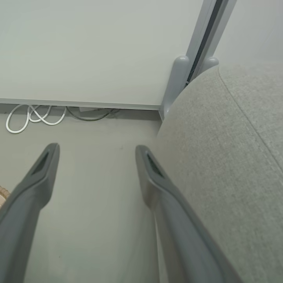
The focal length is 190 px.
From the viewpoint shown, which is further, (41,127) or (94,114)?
(94,114)

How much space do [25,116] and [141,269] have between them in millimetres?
571

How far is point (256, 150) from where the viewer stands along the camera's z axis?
0.18 meters

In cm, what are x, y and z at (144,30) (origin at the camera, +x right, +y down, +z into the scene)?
(0.7, -26.8, 47.0)

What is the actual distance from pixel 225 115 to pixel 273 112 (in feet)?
0.13

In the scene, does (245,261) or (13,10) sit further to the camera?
(13,10)

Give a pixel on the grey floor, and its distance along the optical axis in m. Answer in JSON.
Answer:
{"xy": [92, 130], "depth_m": 0.624}

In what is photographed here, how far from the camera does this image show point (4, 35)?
0.41 metres

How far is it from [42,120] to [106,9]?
389 mm

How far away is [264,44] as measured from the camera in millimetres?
539

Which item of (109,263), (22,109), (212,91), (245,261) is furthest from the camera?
(22,109)

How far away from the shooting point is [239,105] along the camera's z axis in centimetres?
22.0

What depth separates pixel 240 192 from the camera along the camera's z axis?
17.0cm

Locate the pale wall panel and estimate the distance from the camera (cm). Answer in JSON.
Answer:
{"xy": [26, 47], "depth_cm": 44.3}

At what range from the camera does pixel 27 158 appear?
19.42 inches

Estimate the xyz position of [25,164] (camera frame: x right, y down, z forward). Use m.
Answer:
(-0.322, 0.064, 0.482)

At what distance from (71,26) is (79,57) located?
0.08 m

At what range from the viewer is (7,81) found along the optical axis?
1.640 feet

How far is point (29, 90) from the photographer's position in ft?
1.74
